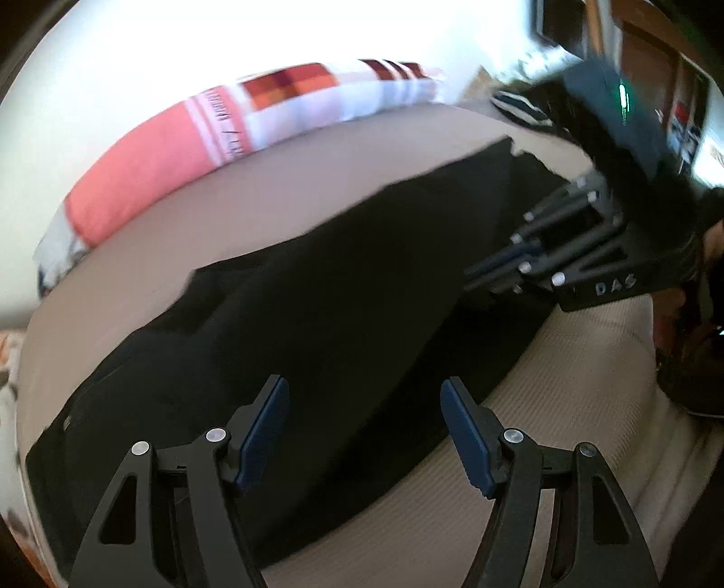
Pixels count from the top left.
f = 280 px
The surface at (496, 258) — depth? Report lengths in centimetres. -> 16.0
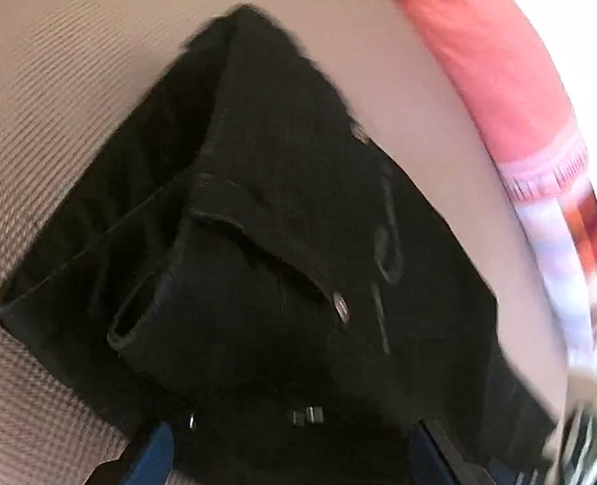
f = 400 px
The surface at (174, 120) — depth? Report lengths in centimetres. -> 17.6
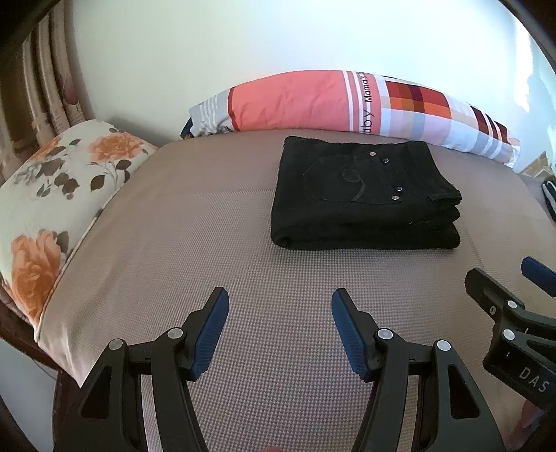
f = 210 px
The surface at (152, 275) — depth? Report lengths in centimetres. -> 24.4
